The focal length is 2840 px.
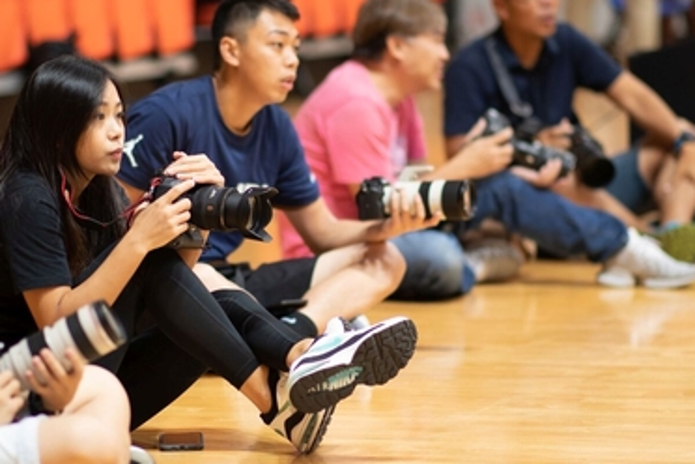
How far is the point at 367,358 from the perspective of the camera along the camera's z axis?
474cm

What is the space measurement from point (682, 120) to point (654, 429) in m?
3.82

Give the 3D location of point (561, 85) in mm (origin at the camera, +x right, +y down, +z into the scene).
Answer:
(623, -427, 8302)

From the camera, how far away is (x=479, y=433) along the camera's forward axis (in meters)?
5.28

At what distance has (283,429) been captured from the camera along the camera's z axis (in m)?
5.00

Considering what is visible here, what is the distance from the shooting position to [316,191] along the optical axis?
6189 mm

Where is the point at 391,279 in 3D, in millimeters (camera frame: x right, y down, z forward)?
(94, 102, 6113)

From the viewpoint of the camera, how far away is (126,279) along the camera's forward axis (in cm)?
471

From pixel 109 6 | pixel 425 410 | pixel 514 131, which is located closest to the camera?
pixel 425 410

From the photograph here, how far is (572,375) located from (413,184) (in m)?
0.60

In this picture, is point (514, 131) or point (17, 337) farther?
point (514, 131)

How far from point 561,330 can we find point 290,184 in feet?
3.54

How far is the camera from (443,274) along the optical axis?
7491mm

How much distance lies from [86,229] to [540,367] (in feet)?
5.19

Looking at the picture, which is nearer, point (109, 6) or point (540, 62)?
point (540, 62)

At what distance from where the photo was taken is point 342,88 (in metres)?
6.99

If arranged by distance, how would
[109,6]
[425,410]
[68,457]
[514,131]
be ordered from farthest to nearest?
[109,6], [514,131], [425,410], [68,457]

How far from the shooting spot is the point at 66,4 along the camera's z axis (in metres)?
12.7

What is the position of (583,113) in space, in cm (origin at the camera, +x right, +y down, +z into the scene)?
(119, -60, 1431)

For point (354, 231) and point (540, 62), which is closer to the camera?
point (354, 231)

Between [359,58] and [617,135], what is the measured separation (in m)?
5.71

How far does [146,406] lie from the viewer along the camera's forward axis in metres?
5.04

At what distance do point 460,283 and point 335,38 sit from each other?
902cm
